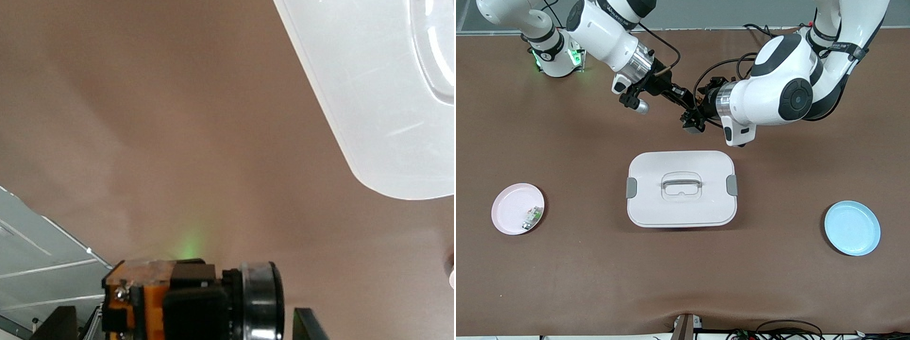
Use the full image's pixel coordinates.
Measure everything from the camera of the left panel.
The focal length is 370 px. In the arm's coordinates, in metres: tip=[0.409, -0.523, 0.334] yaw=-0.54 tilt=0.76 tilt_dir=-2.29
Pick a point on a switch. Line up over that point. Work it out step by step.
Switch: at (144, 308)
Spot straight below the gripper: (189, 306)
Error right in the picture ≈ -0.024 m
Error up in the picture ≈ -0.012 m
Picture right, in the arm's axes = (cos(yaw), sin(yaw)) = (cos(-0.54), sin(-0.54)) = (0.858, -0.514)
Picture up, in the arm's axes = (-sin(yaw), cos(yaw)) = (0.514, 0.858)
Move = error right × picture right + error up × picture up = -0.024 × (0.858, -0.514) + (-0.012) × (0.514, 0.858) = (-0.027, 0.002) m
Goal = tip + move = (0.409, -0.523) + (-0.027, 0.002) = (0.382, -0.521) m
Distance to move = √((-0.027)² + 0.002²) = 0.027 m
Lined up already (within 0.02 m)? 0.027 ≥ 0.02, so no
